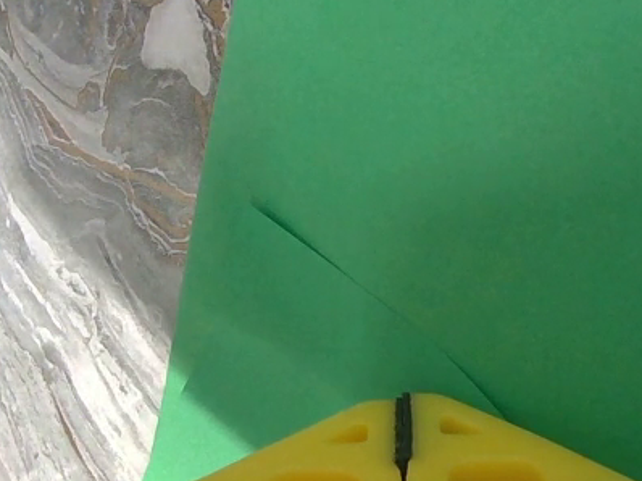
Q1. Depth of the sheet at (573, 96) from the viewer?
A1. about 7.1 cm

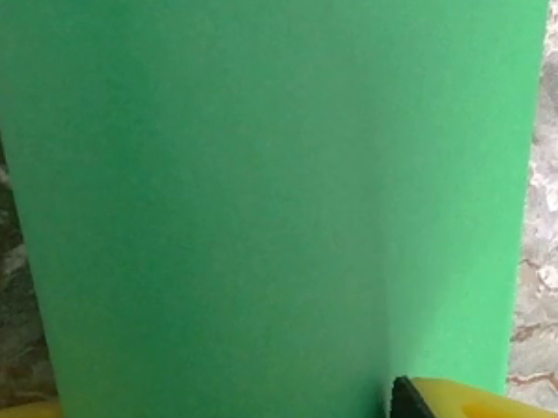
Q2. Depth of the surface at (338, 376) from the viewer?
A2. about 8.7 cm

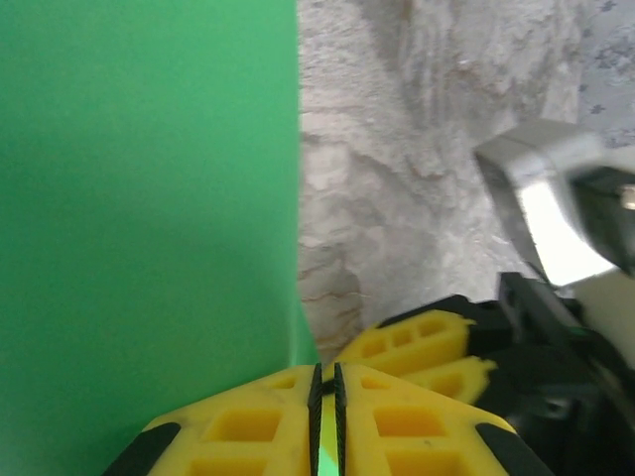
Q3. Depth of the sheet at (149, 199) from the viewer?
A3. about 8.2 cm

